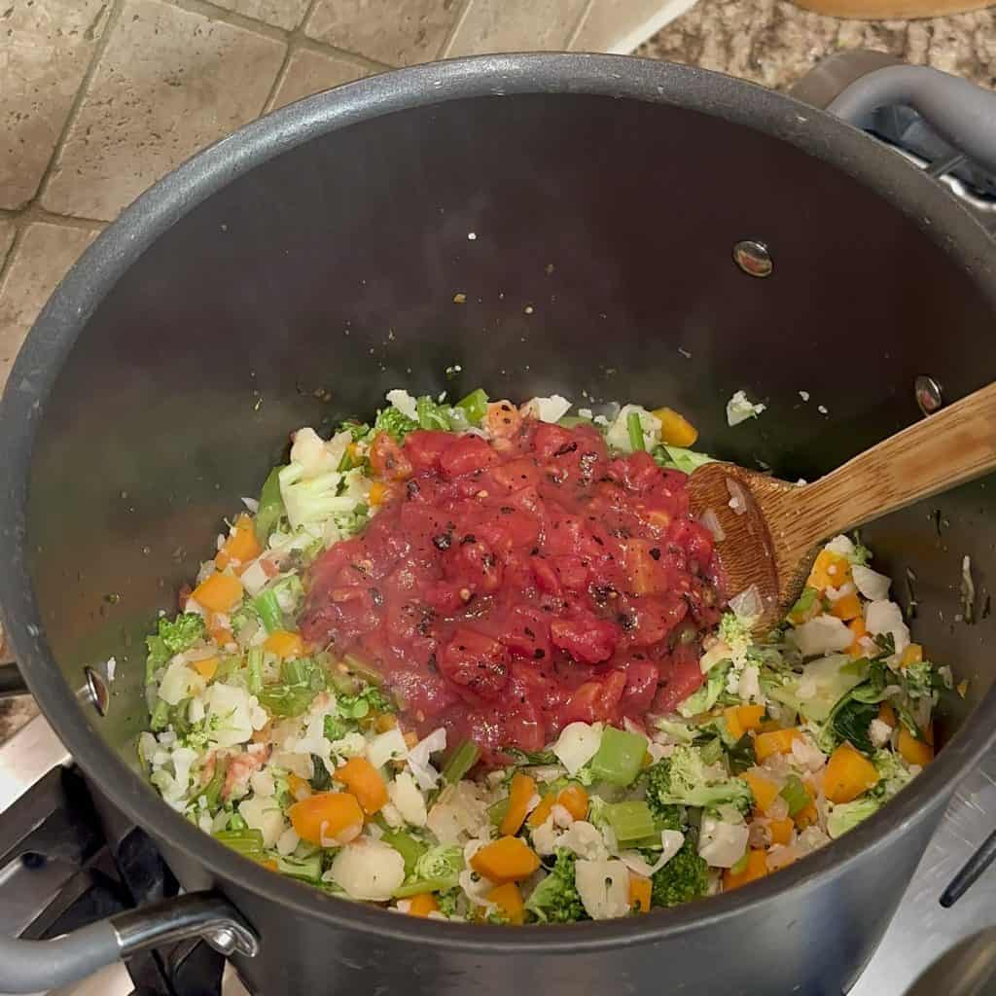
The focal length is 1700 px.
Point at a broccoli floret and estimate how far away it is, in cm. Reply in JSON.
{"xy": [694, 783], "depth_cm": 49.7}
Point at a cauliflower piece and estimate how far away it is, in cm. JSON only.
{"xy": [369, 870], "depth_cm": 48.5}
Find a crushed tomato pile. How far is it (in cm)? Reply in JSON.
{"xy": [521, 583], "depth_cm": 52.9}
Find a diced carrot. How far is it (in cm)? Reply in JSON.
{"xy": [327, 818], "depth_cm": 49.2}
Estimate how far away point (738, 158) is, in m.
0.49
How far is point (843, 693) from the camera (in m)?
0.52
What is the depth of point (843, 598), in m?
0.55
